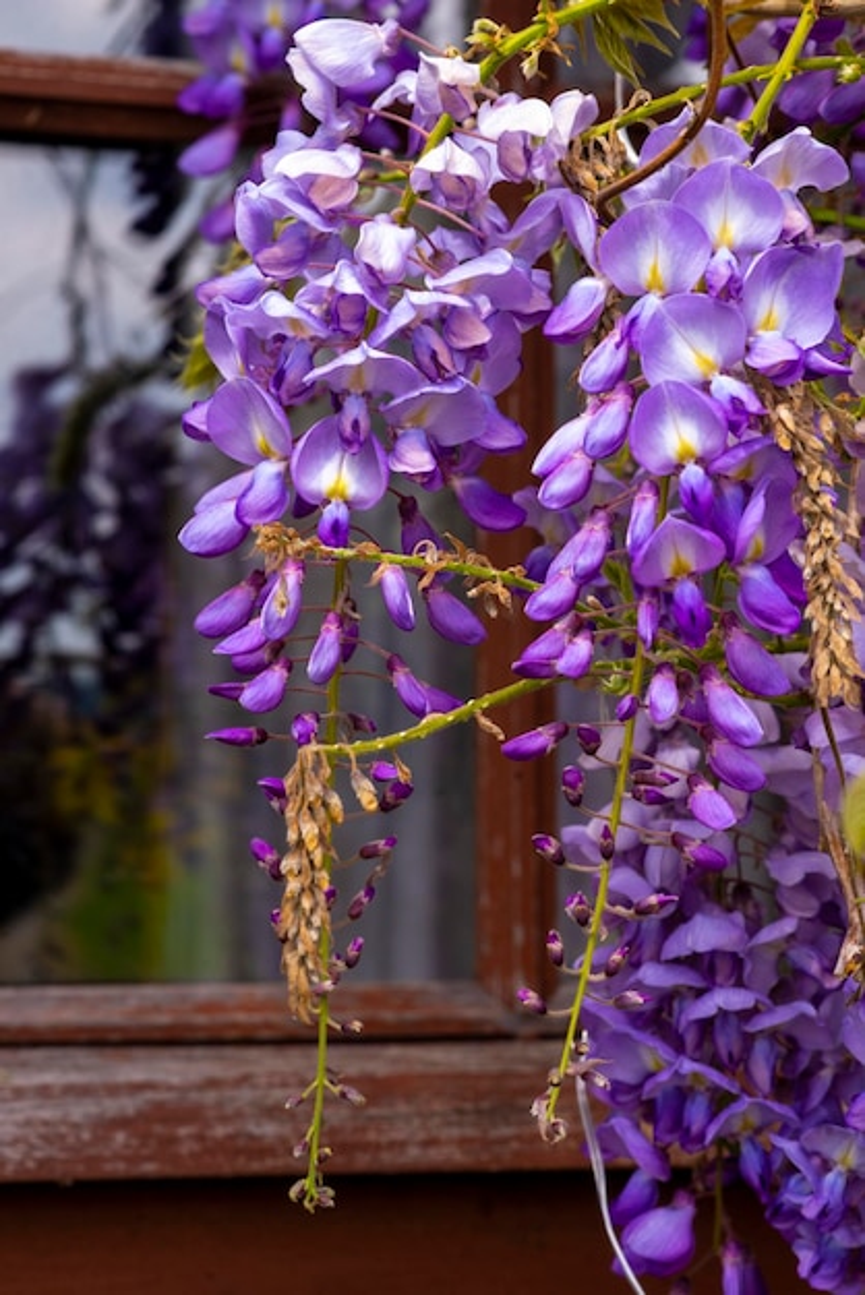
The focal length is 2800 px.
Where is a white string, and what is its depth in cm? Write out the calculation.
Pixel: (603, 1186)
Edges: (578, 1074), (634, 1293)
Apparent size = sqrt((634 - 578)**2 + (1293 - 1074)**2) = 226 px
True size ~ 5.0 cm
Depth = focal length * true size / apparent size = 2800 * 5.0 / 226 = 61.9 cm
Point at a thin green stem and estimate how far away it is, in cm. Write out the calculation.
Pixel: (323, 958)
Edges: (311, 1207), (342, 561)
Apparent size = sqrt((342 - 311)**2 + (1207 - 561)**2) = 647 px
True size ~ 12.7 cm
Depth = focal length * true size / apparent size = 2800 * 12.7 / 647 = 55.0 cm
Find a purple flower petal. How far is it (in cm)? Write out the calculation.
Pixel: (733, 205)
Edges: (690, 178), (779, 234)
Apparent size = sqrt((779 - 690)**2 + (234 - 178)**2) = 105 px
True size ~ 2.0 cm
Depth = focal length * true size / apparent size = 2800 * 2.0 / 105 = 53.3 cm
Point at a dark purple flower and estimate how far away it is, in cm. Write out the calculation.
Pixel: (661, 1238)
Edges: (636, 1271), (692, 1198)
Apparent size = sqrt((692 - 636)**2 + (1271 - 1198)**2) = 92 px
True size ~ 2.1 cm
Depth = focal length * true size / apparent size = 2800 * 2.1 / 92 = 63.9 cm
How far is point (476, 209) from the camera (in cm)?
55.7
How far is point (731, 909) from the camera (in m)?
0.631
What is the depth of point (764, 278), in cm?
53.1
